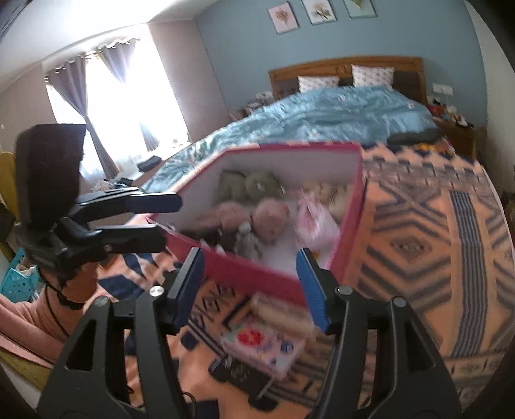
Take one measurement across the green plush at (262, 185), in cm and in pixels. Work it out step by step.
Real size ≈ 6.6 cm
Endpoints: (245, 190), (279, 182)
Size in the image = √((279 − 245)² + (190 − 182)²) = 35 px
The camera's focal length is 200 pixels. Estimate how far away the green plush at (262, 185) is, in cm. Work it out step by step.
Depth = focal length × real size ÷ size in the image = 200 × 6.6 ÷ 35 = 37.7 cm
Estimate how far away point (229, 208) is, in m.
0.317
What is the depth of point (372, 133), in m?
0.743
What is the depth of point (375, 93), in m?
1.133
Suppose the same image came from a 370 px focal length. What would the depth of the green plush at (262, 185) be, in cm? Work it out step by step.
Depth = focal length × real size ÷ size in the image = 370 × 6.6 ÷ 35 = 69.8 cm
